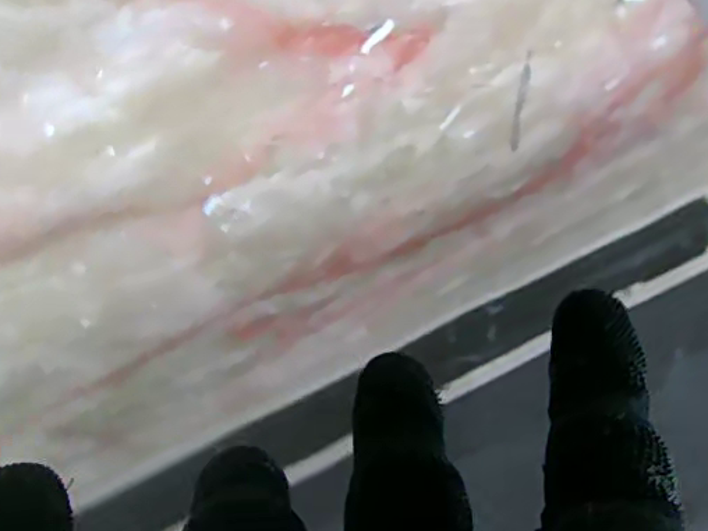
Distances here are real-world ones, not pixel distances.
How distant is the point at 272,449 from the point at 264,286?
20.8 cm

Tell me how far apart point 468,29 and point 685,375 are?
392 millimetres

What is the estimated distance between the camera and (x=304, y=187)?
35.0cm

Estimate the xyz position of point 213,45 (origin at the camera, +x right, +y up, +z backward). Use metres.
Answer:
(-0.043, 0.069, -0.238)

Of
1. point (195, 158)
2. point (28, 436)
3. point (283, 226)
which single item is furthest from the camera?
point (28, 436)

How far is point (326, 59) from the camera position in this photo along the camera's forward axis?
0.890 feet

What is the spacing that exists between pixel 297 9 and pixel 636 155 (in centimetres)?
38.8

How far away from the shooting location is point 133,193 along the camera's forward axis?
0.955ft

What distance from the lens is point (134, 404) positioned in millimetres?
504

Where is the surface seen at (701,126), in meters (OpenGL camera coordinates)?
(0.272, 0.108, -0.564)

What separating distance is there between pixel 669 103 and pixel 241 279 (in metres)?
0.301

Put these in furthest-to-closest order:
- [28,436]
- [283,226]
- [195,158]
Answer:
[28,436]
[283,226]
[195,158]

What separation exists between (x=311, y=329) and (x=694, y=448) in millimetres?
296

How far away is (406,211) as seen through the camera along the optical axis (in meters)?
0.435

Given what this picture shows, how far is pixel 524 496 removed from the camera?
563mm

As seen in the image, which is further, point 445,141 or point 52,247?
point 445,141

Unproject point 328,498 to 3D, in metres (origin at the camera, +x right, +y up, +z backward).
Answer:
(-0.016, -0.170, -0.584)

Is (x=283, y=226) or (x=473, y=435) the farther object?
(x=473, y=435)

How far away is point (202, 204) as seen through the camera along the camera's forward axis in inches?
12.65

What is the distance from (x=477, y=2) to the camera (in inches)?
11.05

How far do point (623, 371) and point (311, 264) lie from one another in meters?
0.313

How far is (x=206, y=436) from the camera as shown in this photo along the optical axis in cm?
60.4

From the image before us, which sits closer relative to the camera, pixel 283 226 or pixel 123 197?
pixel 123 197
